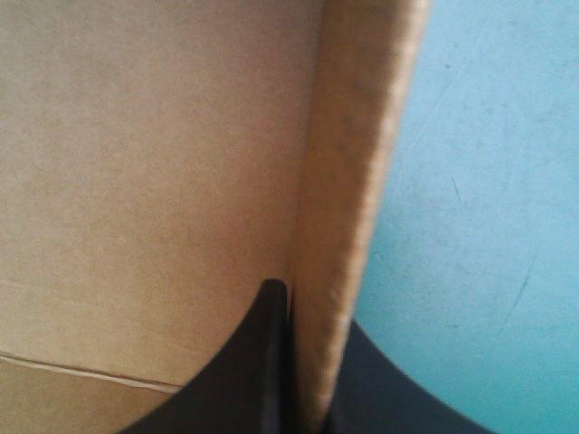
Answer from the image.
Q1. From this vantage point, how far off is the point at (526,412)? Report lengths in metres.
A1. 0.212

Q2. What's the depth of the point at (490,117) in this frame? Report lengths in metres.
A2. 0.203

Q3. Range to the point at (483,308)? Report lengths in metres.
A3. 0.209

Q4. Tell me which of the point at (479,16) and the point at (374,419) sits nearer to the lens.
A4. point at (374,419)

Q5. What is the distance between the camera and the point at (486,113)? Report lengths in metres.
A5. 0.203

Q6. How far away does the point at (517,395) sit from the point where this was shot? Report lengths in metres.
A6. 0.211

